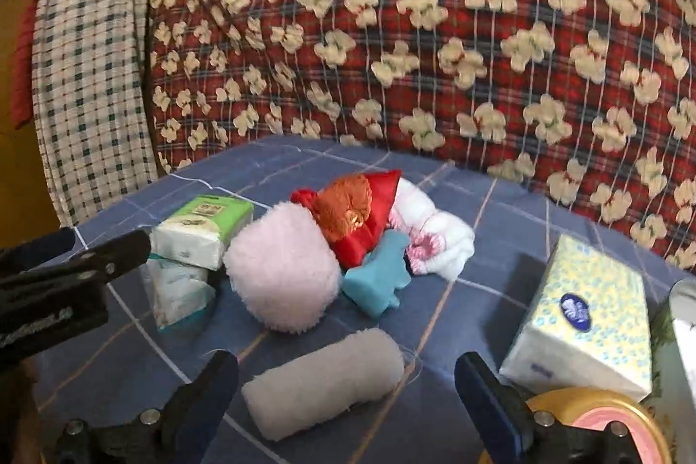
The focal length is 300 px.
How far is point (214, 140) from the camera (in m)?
0.685
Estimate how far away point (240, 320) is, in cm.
19.2
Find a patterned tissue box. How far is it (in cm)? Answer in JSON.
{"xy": [586, 321], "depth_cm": 12.5}
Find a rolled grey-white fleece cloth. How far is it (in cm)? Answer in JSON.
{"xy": [325, 382], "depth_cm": 13.3}
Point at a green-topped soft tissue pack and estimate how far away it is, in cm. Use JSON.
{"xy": [201, 231], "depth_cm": 16.6}
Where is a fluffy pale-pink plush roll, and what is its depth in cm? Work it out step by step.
Pixel: (284, 273)
Edge pixels: (252, 223), (320, 319)
Size in pixels = sqrt((320 - 252)**2 + (319 - 223)**2) = 118 px
Physical size ~ 7.2 cm
Depth = focal length * physical size / size in pixels = 300 * 7.2 / 118 = 18.3 cm
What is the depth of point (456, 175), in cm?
40.9
